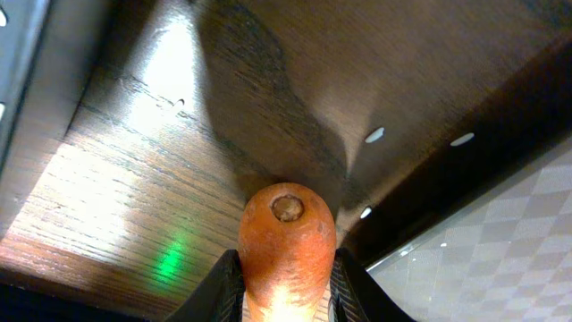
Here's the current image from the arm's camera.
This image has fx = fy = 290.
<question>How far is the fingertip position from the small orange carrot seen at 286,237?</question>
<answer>2.4 centimetres.</answer>
